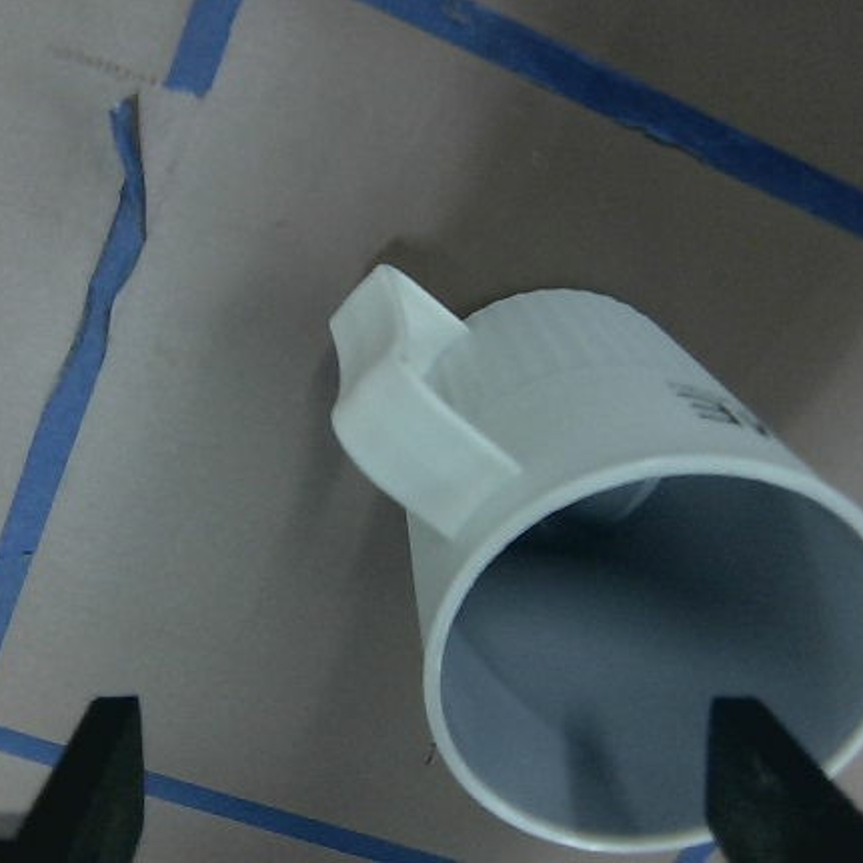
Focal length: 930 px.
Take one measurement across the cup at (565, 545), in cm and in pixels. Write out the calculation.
Real span ≈ 6.7 cm
Endpoints: (417, 594), (807, 468)
Span in pixels = sqrt((807 - 417)^2 + (594 - 468)^2) = 410 px
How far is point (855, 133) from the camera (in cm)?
21.8
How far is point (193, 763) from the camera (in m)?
0.29
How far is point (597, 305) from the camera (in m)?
0.22
